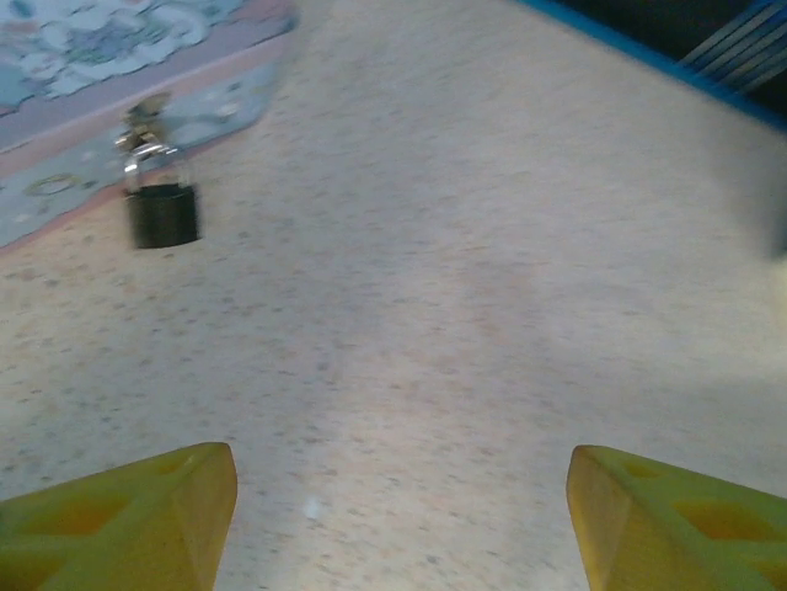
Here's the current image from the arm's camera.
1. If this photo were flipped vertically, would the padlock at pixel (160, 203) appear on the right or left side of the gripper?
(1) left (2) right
(1) left
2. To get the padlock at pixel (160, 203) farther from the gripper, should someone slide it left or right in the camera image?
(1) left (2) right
(1) left
